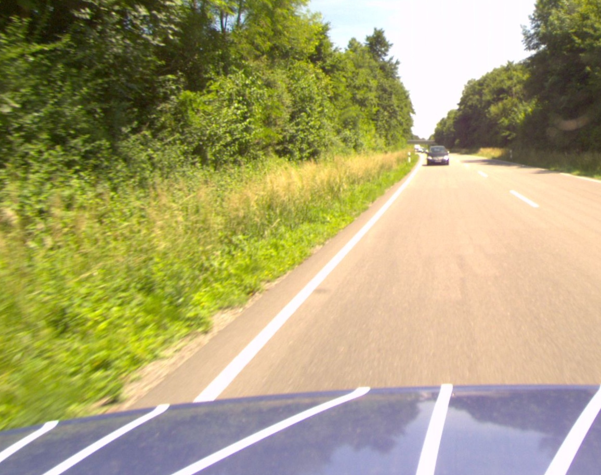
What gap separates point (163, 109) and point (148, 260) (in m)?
5.93

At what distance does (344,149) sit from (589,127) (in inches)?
729

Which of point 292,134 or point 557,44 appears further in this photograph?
point 557,44

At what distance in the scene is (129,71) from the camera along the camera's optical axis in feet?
31.1

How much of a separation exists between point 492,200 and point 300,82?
10.5 metres

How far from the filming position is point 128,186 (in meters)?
9.74

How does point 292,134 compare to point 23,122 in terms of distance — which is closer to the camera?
point 23,122

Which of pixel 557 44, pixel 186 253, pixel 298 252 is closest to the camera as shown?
pixel 186 253

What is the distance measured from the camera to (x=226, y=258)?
8095 mm

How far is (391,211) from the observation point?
12172mm

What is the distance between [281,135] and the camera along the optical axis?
1801cm

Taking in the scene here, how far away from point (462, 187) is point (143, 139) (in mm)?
11550

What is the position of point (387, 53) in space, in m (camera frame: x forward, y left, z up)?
(61.43, -11.51, 24.68)

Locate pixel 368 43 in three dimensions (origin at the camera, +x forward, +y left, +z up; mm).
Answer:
(62711, -9050, 26463)

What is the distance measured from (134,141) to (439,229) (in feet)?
22.0

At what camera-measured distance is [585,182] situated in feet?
53.0

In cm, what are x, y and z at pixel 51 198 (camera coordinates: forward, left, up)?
(771, 314, 61)

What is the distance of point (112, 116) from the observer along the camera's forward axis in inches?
399

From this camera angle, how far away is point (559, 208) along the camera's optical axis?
1068 centimetres

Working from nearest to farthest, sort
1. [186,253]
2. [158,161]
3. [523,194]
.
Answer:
[186,253]
[158,161]
[523,194]

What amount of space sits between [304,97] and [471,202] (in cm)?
876

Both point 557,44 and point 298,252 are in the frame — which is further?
point 557,44

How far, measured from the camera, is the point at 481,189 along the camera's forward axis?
16.2 m
